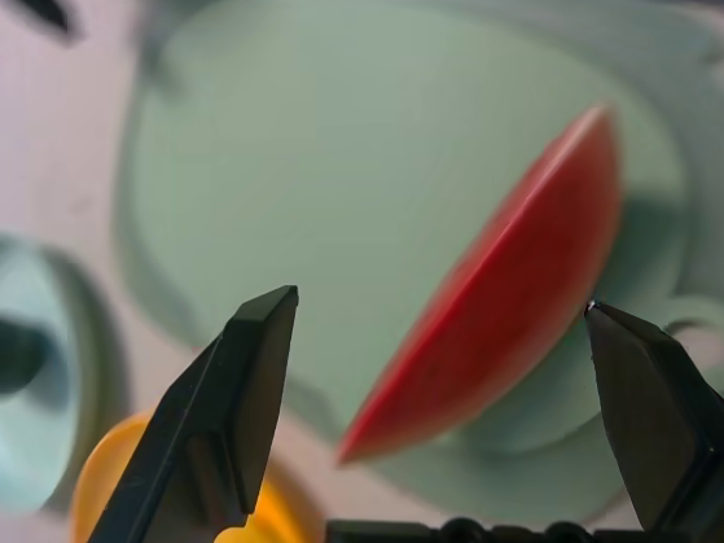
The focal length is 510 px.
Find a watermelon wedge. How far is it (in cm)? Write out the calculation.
Position in the image: (512, 296)
Edge pixels: (398, 449), (617, 156)
Size in pixels = √((617 - 398)² + (449 - 156)²) = 366 px
Physical size ≈ 11.7 cm
Depth = focal length · physical size / size in pixels = 510 · 11.7 / 366 = 16.3 cm
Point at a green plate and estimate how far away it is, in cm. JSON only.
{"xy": [337, 135], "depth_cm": 25.2}
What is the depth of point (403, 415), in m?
0.169
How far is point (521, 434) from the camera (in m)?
0.200
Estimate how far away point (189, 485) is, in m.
0.076
